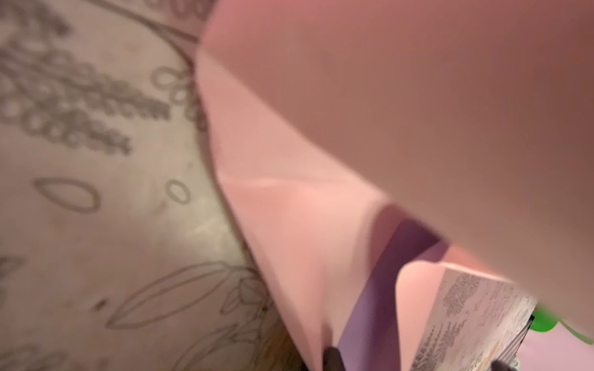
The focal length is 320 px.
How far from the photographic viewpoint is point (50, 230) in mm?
43

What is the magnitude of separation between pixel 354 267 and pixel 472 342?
0.240m

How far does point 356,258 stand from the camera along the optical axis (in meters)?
0.088

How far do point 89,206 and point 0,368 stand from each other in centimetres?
2.3

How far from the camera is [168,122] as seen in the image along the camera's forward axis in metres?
0.046

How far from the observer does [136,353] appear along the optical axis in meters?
0.058

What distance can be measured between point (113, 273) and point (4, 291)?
0.012 m

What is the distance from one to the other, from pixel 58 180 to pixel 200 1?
27 mm

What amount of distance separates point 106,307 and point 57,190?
1.9 centimetres

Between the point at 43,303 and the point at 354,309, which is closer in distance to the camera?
the point at 43,303

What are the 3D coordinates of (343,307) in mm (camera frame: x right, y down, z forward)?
(14, 33, 93)

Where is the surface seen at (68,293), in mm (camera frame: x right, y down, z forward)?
(-31, 14, 47)

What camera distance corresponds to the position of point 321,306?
8.6cm

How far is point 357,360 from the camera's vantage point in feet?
0.360

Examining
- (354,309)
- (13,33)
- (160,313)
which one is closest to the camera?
(13,33)

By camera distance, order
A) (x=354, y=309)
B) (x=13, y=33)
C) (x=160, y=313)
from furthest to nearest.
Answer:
(x=354, y=309)
(x=160, y=313)
(x=13, y=33)

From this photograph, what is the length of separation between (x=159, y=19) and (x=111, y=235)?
2.8cm

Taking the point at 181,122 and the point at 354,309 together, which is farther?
the point at 354,309

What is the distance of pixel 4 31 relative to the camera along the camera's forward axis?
34 millimetres

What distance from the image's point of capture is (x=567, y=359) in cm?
55.3

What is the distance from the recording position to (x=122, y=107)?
0.043 m

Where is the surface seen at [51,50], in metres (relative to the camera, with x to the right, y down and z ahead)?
(-0.026, -0.014, 0.037)
